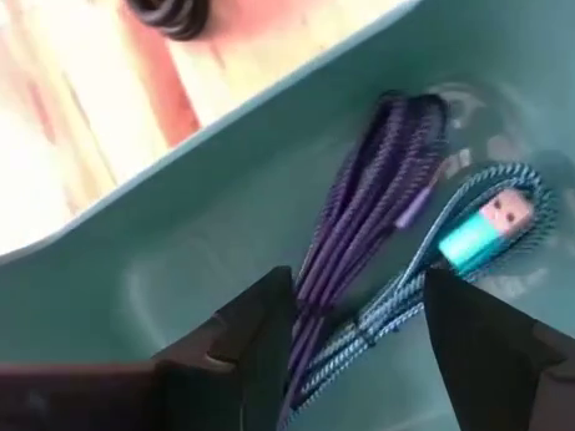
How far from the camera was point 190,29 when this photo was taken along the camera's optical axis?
15.9cm

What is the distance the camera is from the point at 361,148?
13.7 cm

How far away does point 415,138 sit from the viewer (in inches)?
5.18

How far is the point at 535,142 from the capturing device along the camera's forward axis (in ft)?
0.43

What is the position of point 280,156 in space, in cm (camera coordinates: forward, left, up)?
(14.7, 0.2, 2.1)

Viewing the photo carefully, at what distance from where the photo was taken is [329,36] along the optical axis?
0.15 m

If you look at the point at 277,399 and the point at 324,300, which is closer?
the point at 277,399

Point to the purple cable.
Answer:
(369,214)

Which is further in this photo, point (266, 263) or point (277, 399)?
point (266, 263)

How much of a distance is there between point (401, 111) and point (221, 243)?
0.09 m

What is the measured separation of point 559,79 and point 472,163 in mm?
38

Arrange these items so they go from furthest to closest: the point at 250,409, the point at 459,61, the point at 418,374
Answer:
the point at 418,374 → the point at 459,61 → the point at 250,409

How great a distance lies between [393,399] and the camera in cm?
15.3

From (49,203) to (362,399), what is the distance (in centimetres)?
16.4

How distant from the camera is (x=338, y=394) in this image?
15.5cm

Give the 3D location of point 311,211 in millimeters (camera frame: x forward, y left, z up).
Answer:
(153, -9, 2)

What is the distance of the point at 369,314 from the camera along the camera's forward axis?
14.3 cm

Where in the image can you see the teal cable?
[479, 233]

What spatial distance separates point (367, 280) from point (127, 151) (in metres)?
0.12
